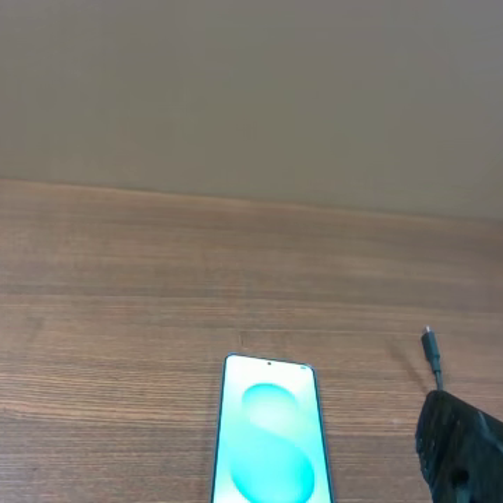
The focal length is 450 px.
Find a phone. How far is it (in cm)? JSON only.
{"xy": [271, 465], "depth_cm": 27.1}
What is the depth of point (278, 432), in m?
0.292
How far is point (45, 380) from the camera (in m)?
0.317
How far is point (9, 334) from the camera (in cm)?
35.3
